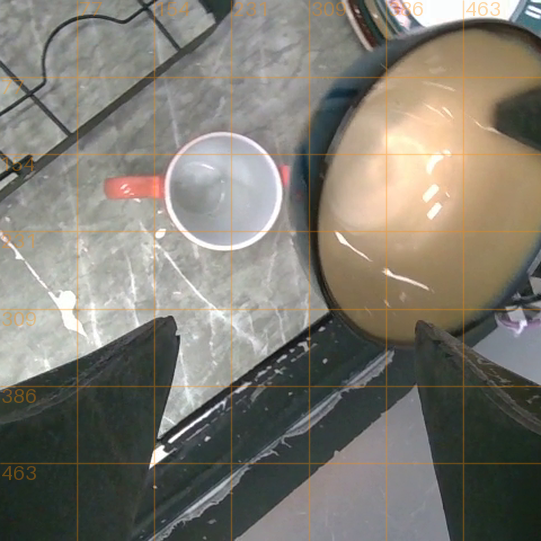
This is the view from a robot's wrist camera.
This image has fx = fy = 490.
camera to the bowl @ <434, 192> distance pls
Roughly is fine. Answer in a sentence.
The bowl @ <434, 192> has a depth from the camera of 23 centimeters.
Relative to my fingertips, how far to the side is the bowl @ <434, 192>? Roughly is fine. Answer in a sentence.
The horizontal offset in the image from the tool tip to the bowl @ <434, 192> is 6 centimeters to the right.
